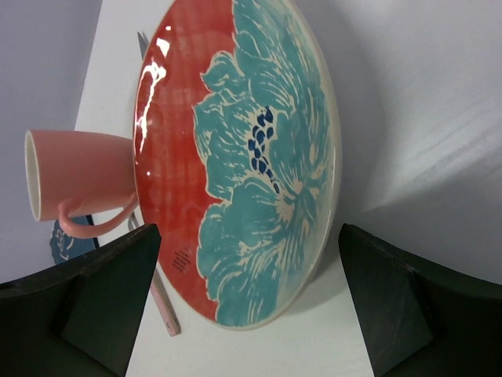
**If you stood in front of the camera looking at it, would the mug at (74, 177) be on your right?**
yes

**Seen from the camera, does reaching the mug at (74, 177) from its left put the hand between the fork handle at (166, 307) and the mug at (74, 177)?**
no

